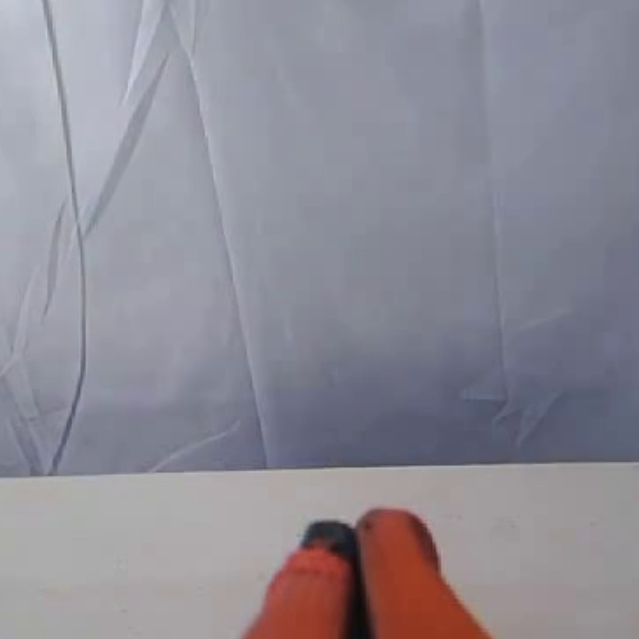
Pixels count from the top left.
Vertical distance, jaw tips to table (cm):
27.9
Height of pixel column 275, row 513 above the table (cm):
0.0
